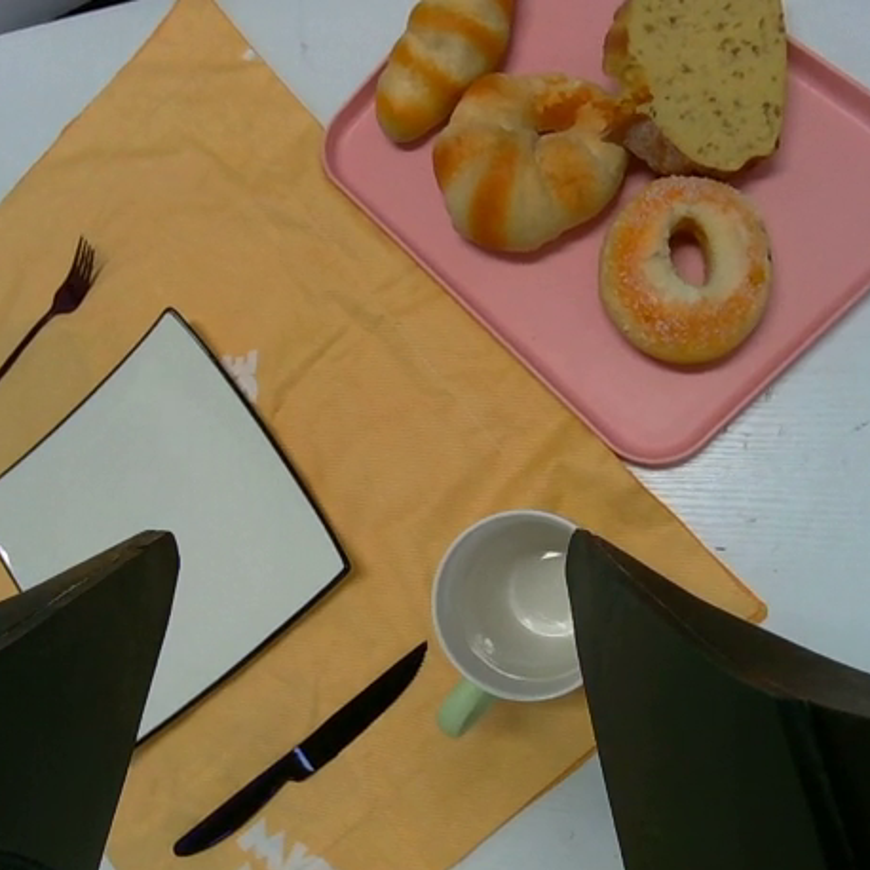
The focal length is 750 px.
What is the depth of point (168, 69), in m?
0.537
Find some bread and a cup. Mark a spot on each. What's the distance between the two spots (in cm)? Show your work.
Bread: pixel (453, 42), depth ≈ 42.8 cm
Cup: pixel (500, 599), depth ≈ 40.2 cm
Gap in the image plane ≈ 31.8 cm
Depth gap = 42.8 - 40.2 = 2.6 cm
Total distance = √(gap in the image plane² + depth gap²) = √(31.8² + 2.6²) = 31.9 cm
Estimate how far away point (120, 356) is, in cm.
52.4
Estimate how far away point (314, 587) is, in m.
0.442
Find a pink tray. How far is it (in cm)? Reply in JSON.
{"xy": [859, 185], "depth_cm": 38.2}
